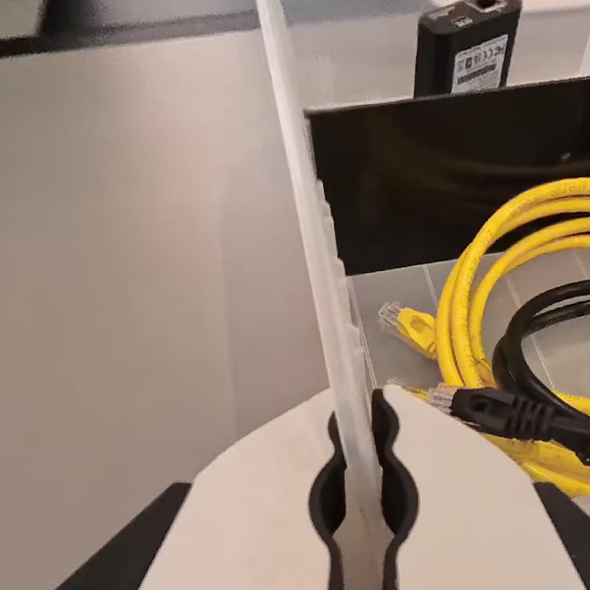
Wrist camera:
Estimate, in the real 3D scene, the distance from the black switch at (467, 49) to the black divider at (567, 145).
approx 9.1 cm
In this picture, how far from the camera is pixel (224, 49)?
42.8 cm.
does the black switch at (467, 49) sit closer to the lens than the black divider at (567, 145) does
Nope.
